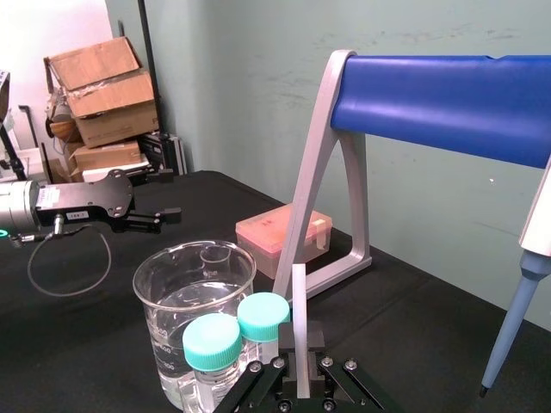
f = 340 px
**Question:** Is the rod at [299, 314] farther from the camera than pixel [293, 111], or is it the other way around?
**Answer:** pixel [293, 111]

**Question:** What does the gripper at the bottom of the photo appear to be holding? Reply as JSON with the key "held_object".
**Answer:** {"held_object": "white rod"}

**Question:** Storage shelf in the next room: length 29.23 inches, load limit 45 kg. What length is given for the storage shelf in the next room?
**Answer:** 29.23 inches

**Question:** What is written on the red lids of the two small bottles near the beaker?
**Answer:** The lids are turquoise, not red.

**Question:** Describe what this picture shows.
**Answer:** A lab-style table with a black covering holds a glass beaker, small capped bottles, a plastic box and a grey and blue stand, with robot grippers in view and cardboard boxes stacked in the background.

